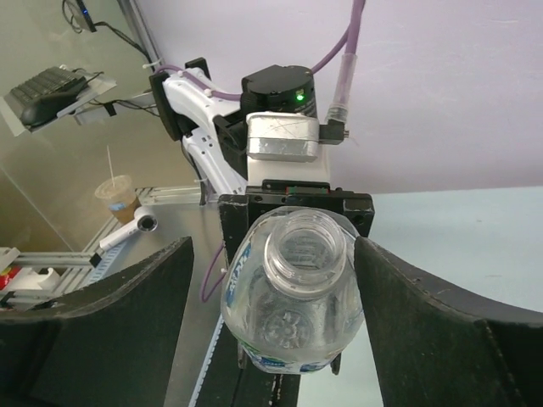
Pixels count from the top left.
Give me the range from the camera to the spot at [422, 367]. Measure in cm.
Approximately 7.9 centimeters.
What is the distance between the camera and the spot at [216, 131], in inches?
Approximately 15.5 inches.
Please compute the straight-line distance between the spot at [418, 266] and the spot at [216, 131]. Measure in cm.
Approximately 45.5 centimeters.
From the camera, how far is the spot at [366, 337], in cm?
Approximately 53.5 centimeters.
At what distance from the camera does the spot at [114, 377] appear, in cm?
Approximately 7.8 centimeters.
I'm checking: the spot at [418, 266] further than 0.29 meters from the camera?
Yep.
